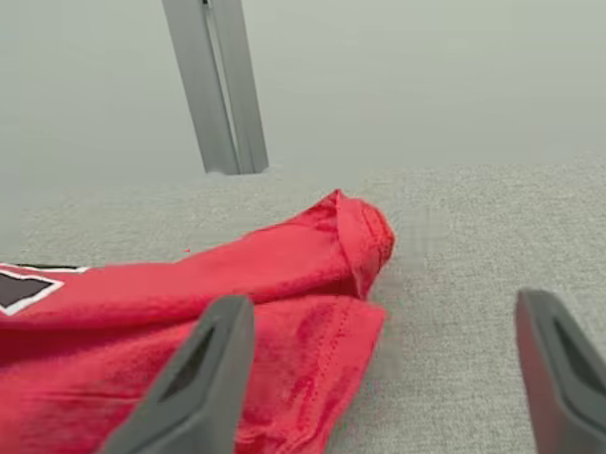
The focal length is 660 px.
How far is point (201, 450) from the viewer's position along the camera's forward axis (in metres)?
0.085

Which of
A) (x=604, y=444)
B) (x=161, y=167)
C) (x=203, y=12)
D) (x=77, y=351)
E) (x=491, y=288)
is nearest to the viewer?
(x=604, y=444)

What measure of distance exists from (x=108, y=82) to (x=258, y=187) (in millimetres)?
380

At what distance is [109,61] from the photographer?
714 mm

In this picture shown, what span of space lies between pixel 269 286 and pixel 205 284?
0.072ft

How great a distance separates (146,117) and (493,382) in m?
0.587

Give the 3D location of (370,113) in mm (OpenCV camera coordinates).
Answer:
(74, -122, 714)

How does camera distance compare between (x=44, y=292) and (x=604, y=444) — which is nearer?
(x=604, y=444)

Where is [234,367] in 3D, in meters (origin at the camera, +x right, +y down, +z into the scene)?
(-0.010, 0.021, 0.098)

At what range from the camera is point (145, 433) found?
0.082 meters

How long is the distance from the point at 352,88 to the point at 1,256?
1.415 ft

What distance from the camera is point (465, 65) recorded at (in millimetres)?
676

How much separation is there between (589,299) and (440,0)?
0.454 m

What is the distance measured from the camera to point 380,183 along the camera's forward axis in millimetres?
398

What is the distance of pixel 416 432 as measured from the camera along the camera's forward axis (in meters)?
0.222

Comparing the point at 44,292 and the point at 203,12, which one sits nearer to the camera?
the point at 44,292

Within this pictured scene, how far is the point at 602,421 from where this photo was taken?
0.076 meters

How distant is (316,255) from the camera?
0.245 meters

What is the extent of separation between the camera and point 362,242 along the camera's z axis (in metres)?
0.243

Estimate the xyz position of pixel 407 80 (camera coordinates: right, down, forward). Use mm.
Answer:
(111, -153, 691)

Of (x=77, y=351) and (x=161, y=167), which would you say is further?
(x=161, y=167)

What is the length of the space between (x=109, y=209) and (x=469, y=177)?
221 millimetres

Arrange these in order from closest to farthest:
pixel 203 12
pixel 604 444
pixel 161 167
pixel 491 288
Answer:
pixel 604 444
pixel 491 288
pixel 203 12
pixel 161 167
